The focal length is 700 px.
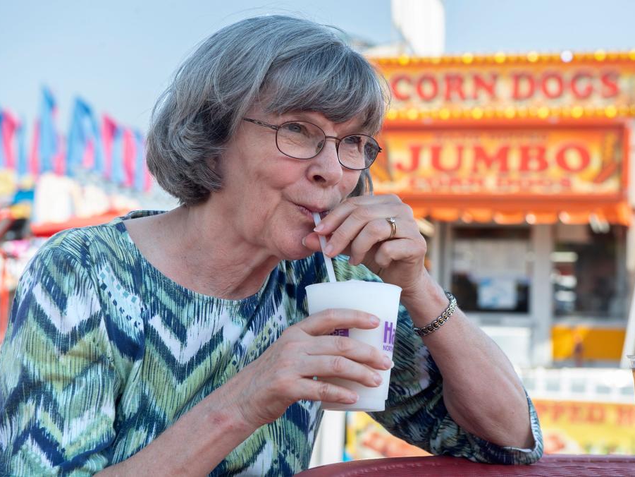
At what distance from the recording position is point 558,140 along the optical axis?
28.8 ft

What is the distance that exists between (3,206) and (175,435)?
11.2 metres

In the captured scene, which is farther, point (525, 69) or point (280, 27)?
point (525, 69)

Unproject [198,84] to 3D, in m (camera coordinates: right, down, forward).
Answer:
(-0.26, -0.33, 1.51)

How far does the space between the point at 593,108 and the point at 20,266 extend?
27.5ft

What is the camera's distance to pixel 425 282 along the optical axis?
148 cm

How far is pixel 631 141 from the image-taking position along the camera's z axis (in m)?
9.46

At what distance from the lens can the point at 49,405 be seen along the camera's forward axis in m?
1.19

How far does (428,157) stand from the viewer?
29.6 feet

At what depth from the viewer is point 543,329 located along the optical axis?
32.4ft

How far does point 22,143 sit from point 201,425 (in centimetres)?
1322

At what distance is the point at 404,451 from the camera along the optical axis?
395 centimetres

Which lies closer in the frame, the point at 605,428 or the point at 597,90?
the point at 605,428

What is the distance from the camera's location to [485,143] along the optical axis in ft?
29.3

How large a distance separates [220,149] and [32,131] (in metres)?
12.8

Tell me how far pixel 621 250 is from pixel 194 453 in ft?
32.7

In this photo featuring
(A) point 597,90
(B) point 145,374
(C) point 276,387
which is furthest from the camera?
(A) point 597,90

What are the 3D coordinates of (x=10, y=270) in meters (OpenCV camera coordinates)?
(-4.95, 0.52, 11.28)

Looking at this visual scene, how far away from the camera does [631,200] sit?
375 inches

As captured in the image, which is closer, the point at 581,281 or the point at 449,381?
the point at 449,381

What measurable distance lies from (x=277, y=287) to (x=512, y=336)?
8675 millimetres

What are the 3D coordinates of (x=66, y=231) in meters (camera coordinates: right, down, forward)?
(-0.52, -0.02, 1.44)

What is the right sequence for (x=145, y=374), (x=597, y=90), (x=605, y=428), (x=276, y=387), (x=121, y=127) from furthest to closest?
1. (x=121, y=127)
2. (x=597, y=90)
3. (x=605, y=428)
4. (x=145, y=374)
5. (x=276, y=387)
